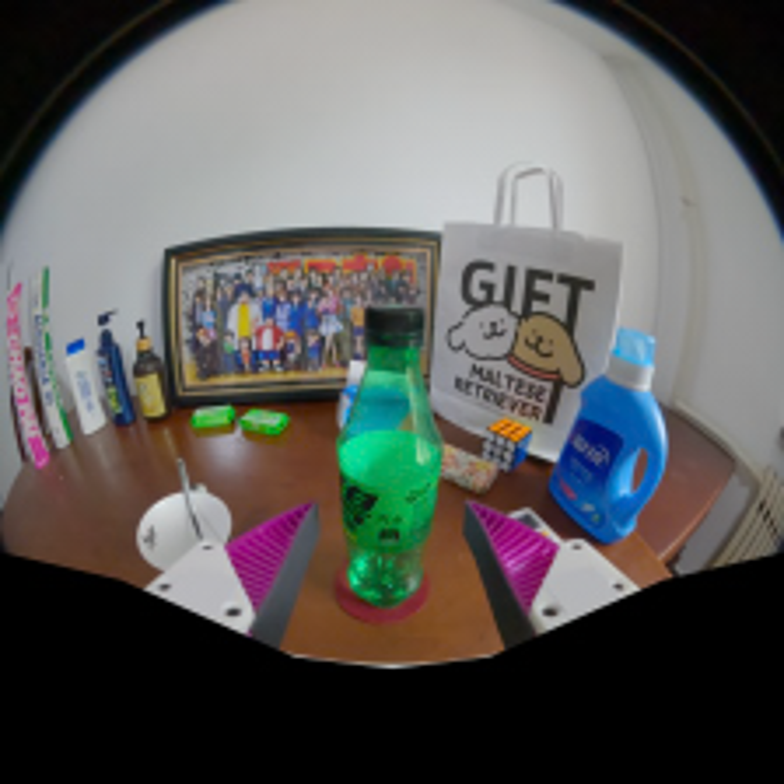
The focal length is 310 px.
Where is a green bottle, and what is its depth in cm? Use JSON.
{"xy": [390, 446], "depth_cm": 16.0}
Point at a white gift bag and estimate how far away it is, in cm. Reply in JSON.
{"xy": [523, 316], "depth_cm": 41.4}
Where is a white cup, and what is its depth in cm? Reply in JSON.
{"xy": [166, 533], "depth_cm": 19.5}
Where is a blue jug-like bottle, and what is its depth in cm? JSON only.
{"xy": [617, 418], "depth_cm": 26.0}
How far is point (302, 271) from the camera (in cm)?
56.6
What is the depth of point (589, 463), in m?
0.30
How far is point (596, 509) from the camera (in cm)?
28.3
